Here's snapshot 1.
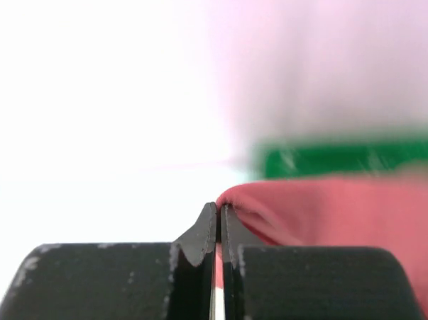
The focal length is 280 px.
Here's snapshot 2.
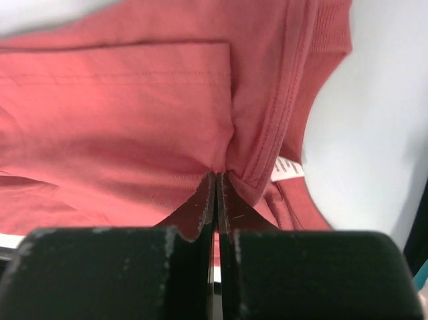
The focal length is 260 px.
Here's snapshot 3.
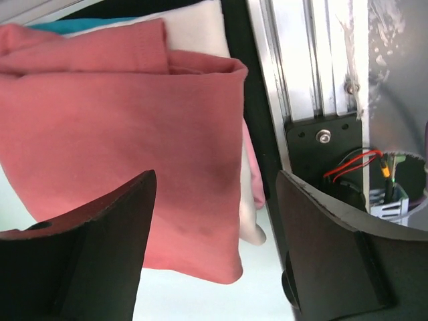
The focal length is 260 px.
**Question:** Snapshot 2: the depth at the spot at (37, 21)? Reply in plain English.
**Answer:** Around 14.8 centimetres.

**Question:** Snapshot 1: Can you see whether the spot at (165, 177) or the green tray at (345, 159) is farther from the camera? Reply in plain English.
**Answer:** The spot at (165, 177), I'd say.

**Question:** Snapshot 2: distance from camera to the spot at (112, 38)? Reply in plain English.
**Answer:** Estimated at 13.6 centimetres.

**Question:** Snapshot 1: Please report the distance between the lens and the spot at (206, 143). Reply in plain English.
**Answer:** Somewhere near 46.0 centimetres.

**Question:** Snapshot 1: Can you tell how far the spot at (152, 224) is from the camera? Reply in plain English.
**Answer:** 53.9 centimetres from the camera.

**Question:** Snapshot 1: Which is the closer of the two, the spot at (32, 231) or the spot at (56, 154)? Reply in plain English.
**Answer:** That's the spot at (56, 154).

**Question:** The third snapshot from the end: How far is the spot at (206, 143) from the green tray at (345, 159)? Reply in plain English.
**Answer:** ~23.1 centimetres

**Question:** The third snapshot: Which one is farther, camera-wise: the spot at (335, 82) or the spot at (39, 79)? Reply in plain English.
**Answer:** The spot at (335, 82) is further away.

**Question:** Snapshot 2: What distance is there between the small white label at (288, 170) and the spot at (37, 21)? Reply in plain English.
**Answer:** Estimated: 17.2 centimetres.

